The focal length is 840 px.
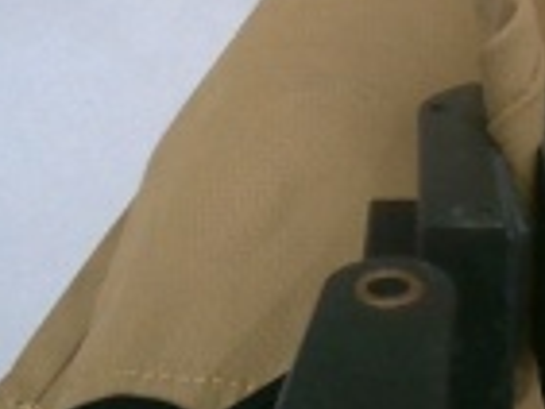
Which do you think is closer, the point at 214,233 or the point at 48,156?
the point at 214,233

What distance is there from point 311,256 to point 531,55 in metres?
0.08

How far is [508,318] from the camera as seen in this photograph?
77 millimetres

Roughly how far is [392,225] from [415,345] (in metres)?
0.03

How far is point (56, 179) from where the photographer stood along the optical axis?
197 millimetres

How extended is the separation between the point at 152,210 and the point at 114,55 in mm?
48

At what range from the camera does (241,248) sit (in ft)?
0.57

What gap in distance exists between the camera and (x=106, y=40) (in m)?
0.21

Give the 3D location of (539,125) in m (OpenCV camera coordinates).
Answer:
(0.031, -0.009, 0.093)

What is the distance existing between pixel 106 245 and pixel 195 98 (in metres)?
0.04

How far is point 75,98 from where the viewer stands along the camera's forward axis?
207 millimetres

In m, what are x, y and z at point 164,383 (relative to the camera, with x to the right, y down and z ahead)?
(-0.018, 0.032, 0.163)

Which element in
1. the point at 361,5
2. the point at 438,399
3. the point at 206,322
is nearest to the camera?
the point at 438,399

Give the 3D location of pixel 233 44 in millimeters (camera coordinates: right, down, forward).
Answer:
(-8, -38, 198)

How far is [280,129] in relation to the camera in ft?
0.59

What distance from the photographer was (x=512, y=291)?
76 millimetres

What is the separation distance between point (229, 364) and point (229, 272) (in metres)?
0.02

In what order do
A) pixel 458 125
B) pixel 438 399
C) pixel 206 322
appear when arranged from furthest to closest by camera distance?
pixel 206 322
pixel 458 125
pixel 438 399

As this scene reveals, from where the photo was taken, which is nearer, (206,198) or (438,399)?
(438,399)

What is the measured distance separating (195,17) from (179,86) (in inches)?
0.80

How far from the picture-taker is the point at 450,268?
3.04 inches

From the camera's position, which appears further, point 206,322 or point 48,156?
point 48,156

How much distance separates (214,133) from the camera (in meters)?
0.19
